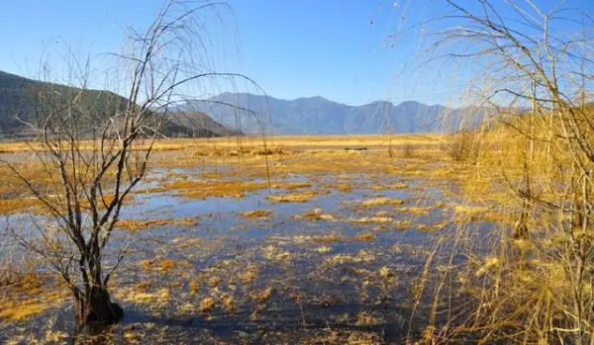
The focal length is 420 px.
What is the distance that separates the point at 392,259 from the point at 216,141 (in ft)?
21.6

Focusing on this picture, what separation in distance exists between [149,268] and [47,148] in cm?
470

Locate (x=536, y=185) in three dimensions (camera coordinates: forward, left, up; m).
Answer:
(3.76, -2.12, -0.11)

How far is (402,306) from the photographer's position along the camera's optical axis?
801 centimetres

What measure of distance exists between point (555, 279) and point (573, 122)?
4.37 feet

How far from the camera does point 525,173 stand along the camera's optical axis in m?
3.66

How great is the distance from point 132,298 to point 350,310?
4.50 metres

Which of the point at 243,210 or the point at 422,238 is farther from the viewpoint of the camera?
the point at 243,210

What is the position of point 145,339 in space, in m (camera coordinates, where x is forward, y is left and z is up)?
(7.06, 2.53, -2.79)

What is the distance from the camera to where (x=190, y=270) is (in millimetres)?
10594

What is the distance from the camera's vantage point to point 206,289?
365 inches

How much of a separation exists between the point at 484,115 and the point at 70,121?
19.8 ft

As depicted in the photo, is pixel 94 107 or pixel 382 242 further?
pixel 382 242

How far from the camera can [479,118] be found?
3.65 m

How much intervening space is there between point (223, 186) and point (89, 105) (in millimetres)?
21072

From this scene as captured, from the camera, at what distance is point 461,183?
4.23 metres

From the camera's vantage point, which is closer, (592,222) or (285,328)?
(592,222)

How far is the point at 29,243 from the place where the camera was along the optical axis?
6801 millimetres

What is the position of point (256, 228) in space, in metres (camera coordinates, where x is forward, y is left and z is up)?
(15.30, 1.45, -2.04)

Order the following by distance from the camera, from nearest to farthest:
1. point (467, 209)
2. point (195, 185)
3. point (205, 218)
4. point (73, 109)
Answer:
point (467, 209) → point (73, 109) → point (205, 218) → point (195, 185)

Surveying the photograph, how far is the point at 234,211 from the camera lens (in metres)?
19.3

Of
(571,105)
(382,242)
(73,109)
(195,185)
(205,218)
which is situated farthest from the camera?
(195,185)

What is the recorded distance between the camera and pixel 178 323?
25.0 ft
